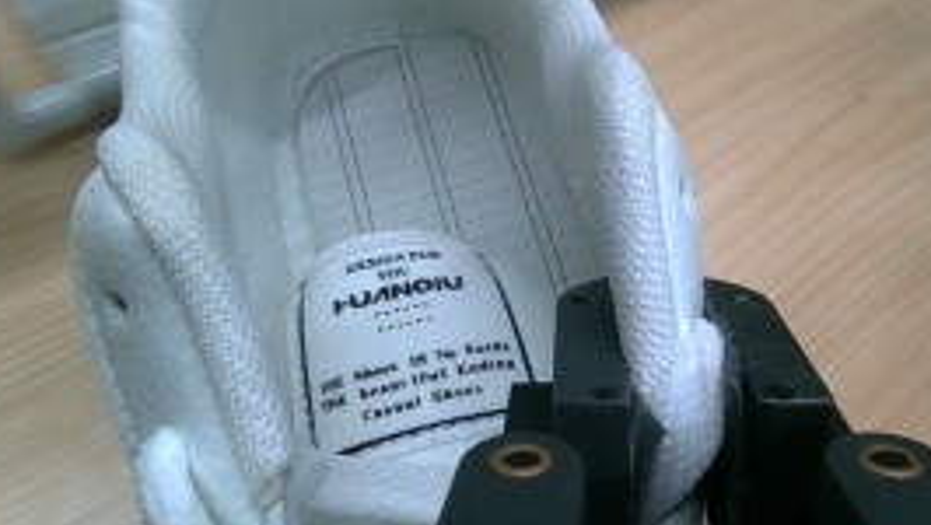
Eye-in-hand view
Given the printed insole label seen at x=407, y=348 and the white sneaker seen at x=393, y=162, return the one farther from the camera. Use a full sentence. For the printed insole label seen at x=407, y=348 versus the white sneaker seen at x=393, y=162, the deeper object is the white sneaker.
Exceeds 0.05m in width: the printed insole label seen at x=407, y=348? no
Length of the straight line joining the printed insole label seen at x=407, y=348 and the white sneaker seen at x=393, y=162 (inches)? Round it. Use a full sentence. The straight-line distance between the printed insole label seen at x=407, y=348 and the white sneaker seen at x=393, y=162 is 2in.
